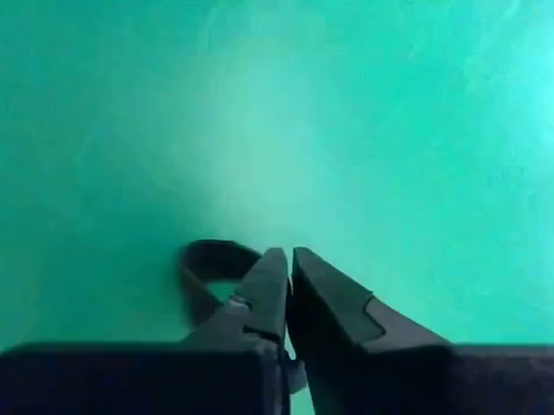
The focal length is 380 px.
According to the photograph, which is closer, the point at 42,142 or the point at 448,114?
the point at 42,142

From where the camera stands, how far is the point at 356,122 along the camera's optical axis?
0.513ft

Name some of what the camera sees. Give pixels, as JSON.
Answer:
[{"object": "black rubber band", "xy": [211, 268]}]

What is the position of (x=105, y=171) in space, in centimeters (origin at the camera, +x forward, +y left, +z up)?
(12.8, 6.0, 1.3)

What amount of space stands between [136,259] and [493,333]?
153 millimetres

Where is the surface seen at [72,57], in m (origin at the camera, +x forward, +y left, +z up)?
(0.127, 0.072, 0.053)

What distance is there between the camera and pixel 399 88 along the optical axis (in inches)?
6.42

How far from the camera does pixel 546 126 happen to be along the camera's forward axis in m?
0.184

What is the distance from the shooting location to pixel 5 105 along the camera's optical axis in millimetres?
120

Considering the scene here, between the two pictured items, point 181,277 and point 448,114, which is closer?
point 181,277

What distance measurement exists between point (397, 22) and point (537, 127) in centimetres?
8.4

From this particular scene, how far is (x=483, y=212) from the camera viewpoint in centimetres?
17.1

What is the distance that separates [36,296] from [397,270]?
13.5 cm

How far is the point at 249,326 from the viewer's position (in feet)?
0.206

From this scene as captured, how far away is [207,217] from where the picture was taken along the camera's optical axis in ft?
0.449

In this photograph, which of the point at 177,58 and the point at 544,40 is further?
the point at 544,40

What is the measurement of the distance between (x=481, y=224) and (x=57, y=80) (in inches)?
7.09

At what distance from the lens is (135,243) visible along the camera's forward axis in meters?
0.129
